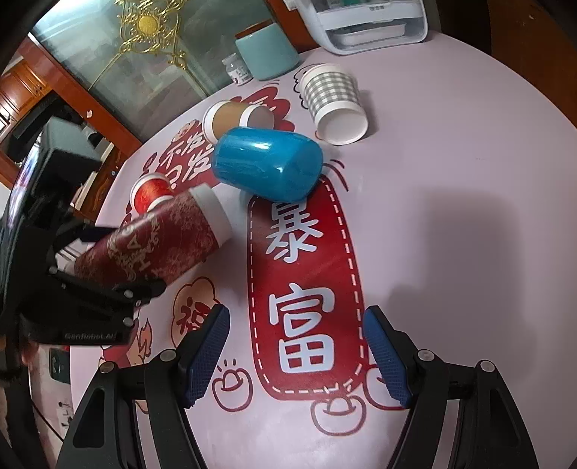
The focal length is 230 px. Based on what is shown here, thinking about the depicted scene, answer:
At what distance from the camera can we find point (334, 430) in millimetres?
117

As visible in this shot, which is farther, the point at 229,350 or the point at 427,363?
the point at 229,350

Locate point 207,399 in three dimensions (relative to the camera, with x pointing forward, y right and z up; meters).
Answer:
(0.165, -0.078, -0.151)

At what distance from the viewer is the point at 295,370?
0.15 m

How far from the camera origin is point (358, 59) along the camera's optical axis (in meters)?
0.34

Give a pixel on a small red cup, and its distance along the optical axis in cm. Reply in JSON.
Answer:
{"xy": [149, 191], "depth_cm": 25.7}

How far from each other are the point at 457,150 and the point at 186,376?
0.28 meters

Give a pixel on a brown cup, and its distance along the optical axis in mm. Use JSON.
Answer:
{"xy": [233, 119], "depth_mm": 271}

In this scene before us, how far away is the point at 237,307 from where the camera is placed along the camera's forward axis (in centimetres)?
19.9

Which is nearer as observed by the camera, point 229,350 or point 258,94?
point 229,350

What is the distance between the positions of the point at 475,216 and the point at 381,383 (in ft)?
0.50

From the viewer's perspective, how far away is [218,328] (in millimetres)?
101

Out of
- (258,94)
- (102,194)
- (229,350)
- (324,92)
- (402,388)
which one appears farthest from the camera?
(102,194)

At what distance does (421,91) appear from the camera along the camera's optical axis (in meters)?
0.24

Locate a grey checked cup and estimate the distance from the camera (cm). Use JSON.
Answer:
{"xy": [331, 97], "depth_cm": 19.9}

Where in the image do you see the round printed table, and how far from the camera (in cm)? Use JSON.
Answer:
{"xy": [454, 182], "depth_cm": 16.6}

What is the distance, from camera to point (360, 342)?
14.4cm

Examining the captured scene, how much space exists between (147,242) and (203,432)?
187 millimetres

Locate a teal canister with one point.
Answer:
(267, 53)

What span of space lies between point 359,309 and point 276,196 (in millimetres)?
119

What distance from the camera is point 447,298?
13.1 centimetres

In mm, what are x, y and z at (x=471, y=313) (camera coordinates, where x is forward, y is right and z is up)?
(117, 129, -53)

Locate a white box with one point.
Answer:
(369, 17)
